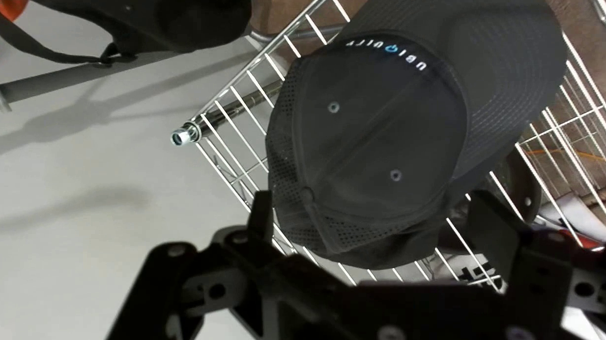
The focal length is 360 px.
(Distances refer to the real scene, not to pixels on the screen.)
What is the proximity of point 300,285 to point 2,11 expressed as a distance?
36.0 centimetres

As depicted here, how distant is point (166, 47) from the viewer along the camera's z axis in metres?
0.368

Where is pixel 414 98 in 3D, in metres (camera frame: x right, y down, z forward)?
(0.080, -0.051, 0.259)

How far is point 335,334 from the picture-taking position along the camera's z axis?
0.074m

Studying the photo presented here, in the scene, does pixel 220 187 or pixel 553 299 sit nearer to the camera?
pixel 553 299

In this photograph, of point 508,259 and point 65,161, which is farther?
point 65,161

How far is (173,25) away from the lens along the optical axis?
1.132ft

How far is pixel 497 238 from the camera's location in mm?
135

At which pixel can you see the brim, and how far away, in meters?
(514, 67), 0.262 meters

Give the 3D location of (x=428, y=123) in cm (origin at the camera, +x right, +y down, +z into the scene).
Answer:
(9.1, -3.4, 25.9)

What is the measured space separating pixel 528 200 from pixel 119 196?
0.731 meters

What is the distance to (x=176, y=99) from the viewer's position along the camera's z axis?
94.8 cm

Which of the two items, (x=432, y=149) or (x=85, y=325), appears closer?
(x=432, y=149)

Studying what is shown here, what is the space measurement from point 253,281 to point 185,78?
1.009 metres

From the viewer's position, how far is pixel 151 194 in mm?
747

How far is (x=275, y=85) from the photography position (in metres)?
0.630

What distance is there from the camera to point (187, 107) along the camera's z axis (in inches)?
37.68

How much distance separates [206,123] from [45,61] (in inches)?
21.67
